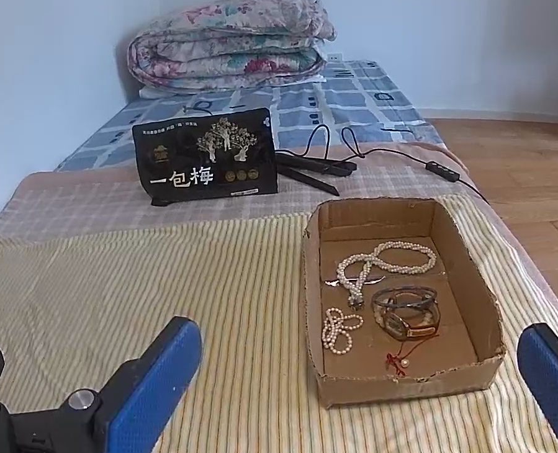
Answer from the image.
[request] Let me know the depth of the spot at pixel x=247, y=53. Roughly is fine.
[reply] The range from the camera to the spot at pixel x=247, y=53 is 1.3 m.
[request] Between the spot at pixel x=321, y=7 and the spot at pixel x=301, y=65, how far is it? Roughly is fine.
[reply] Taking depth into account, the spot at pixel x=301, y=65 and the spot at pixel x=321, y=7 are 0.3 m apart.
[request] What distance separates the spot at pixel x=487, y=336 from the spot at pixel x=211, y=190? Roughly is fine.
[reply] Measured in 3D, the distance from the spot at pixel x=487, y=336 to the spot at pixel x=211, y=190 is 0.5 m.
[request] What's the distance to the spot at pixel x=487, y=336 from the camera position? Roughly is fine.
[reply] The spot at pixel x=487, y=336 has a depth from the camera of 0.3 m.
